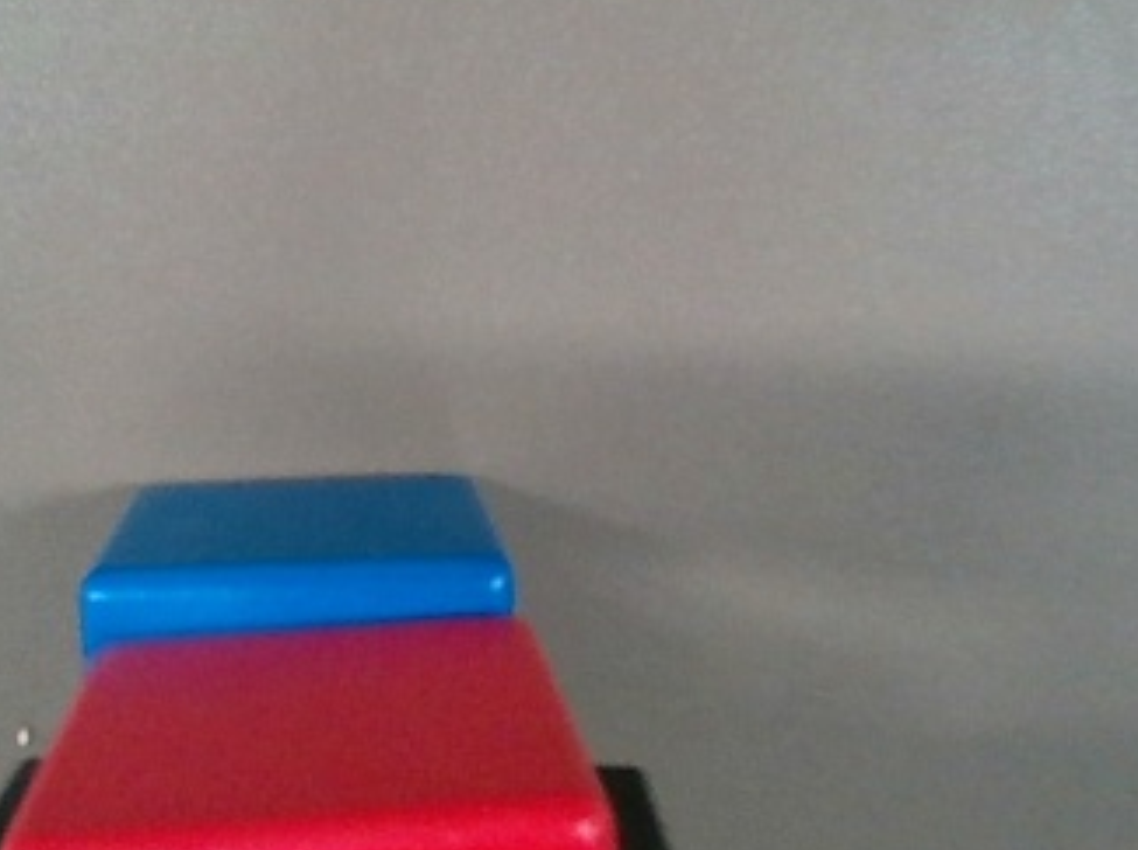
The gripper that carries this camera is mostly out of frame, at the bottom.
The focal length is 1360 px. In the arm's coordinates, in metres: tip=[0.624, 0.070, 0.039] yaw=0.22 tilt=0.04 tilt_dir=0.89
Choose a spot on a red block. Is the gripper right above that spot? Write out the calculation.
Red block: at (302, 848)
Going straight down, the gripper lands at: (343, 837)
Offset right in the picture ≈ -0.002 m
Offset up in the picture ≈ 0.021 m
Picture right, in the arm's axes = (cos(yaw), sin(yaw)) = (cos(0.22), sin(0.22)) = (0.976, 0.218)
Picture up, in the arm's axes = (-sin(yaw), cos(yaw)) = (-0.218, 0.976)
Move = offset right × picture right + offset up × picture up = -0.002 × (0.976, 0.218) + 0.021 × (-0.218, 0.976) = (-0.007, 0.020) m
Target = tip + move = (0.624, 0.070) + (-0.007, 0.020) = (0.617, 0.090) m
Distance to move = √((-0.007)² + 0.020²) = 0.021 m
Lined up (within 0.02 m)? 0.021 ≥ 0.02, so no
